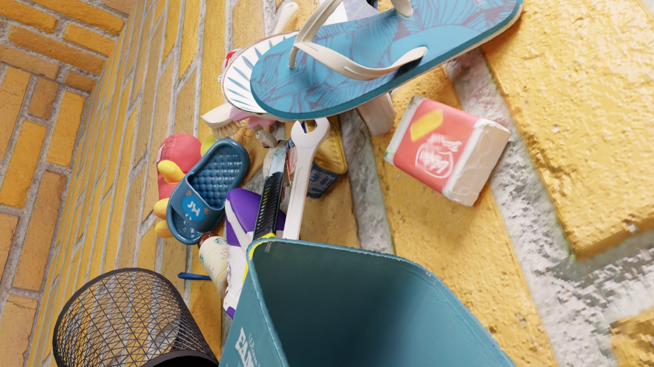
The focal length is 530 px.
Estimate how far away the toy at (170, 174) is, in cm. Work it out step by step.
Edge pixels: (193, 135), (157, 234)
Real size across the line of sight ≈ 21.1 cm
Size in the image = sqrt((193 - 157)^2 + (234 - 135)^2) = 105 px
Distance from the camera = focal length * real size / size in the image = 530 * 21.1 / 105 = 106.5 cm
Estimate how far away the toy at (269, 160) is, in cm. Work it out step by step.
Edge pixels: (281, 123), (286, 206)
Real size across the line of sight ≈ 11.5 cm
Size in the image = sqrt((286 - 281)^2 + (206 - 123)^2) = 83 px
Distance from the camera = focal length * real size / size in the image = 530 * 11.5 / 83 = 73.4 cm
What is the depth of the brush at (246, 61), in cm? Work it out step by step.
Edge pixels: (284, 5), (233, 135)
Real size across the line of sight ≈ 24.4 cm
Size in the image = sqrt((284 - 233)^2 + (135 - 5)^2) = 140 px
Distance from the camera = focal length * real size / size in the image = 530 * 24.4 / 140 = 92.4 cm
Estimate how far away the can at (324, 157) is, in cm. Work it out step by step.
Edge pixels: (312, 120), (314, 198)
Real size across the line of sight ≈ 10.0 cm
Size in the image = sqrt((314 - 312)^2 + (198 - 120)^2) = 78 px
Distance from the camera = focal length * real size / size in the image = 530 * 10.0 / 78 = 67.9 cm
